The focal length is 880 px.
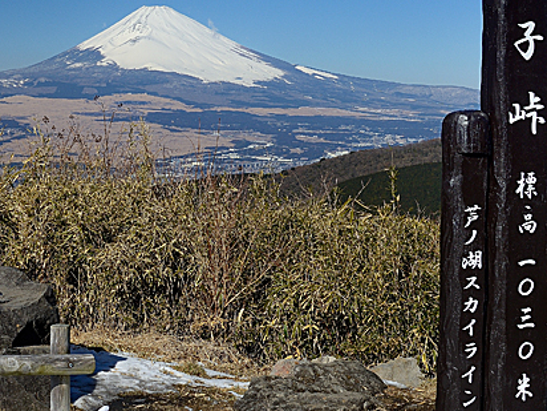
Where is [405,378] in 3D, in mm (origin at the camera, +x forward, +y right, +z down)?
(7129, 957, 1297)

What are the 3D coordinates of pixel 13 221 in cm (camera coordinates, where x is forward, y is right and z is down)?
(801, -242, 16)

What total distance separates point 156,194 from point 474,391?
4.38 m

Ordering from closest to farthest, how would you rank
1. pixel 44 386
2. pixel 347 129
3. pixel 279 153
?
pixel 44 386
pixel 279 153
pixel 347 129

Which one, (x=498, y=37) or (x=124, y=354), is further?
(x=124, y=354)

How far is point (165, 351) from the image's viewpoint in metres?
7.62

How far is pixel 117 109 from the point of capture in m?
9.04

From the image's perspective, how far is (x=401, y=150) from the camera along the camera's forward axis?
67.9 feet

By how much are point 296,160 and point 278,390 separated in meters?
4.79

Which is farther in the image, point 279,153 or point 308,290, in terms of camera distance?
point 279,153

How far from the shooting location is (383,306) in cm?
780

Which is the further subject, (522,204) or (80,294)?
(80,294)

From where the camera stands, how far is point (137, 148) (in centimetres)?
872

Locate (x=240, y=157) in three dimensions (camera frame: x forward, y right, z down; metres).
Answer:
(8.89, -0.34, -0.48)

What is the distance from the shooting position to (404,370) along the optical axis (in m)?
7.18

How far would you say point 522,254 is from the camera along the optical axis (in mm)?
4850

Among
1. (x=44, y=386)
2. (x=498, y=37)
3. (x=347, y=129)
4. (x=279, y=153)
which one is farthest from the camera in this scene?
(x=347, y=129)

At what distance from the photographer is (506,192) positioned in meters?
4.78

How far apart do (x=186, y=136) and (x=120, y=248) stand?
6.10 feet

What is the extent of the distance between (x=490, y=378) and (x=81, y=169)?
4.85 metres

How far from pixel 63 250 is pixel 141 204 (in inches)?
34.5

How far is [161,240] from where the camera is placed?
815 cm

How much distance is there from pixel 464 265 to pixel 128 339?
3.84 meters
